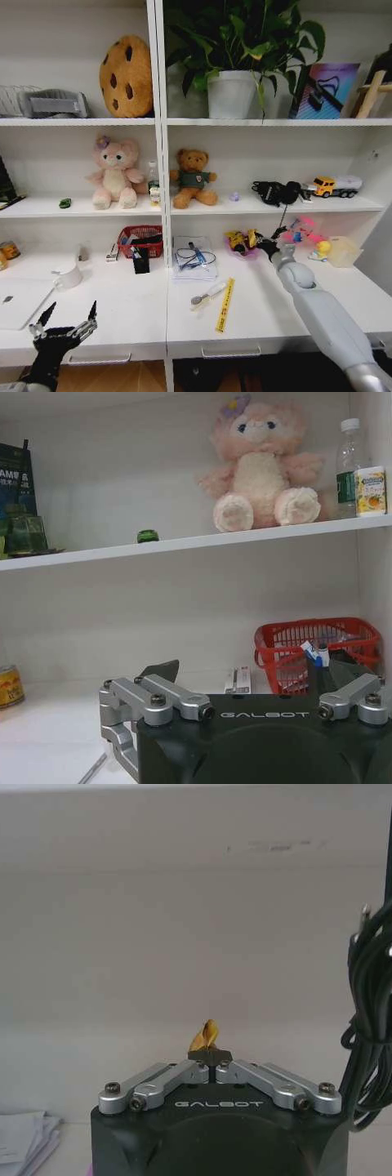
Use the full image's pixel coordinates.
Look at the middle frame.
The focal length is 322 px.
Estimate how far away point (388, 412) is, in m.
0.50
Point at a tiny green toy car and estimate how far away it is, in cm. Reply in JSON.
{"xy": [146, 537], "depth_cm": 59.4}
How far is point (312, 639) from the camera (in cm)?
78.6
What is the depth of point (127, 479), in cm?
77.1
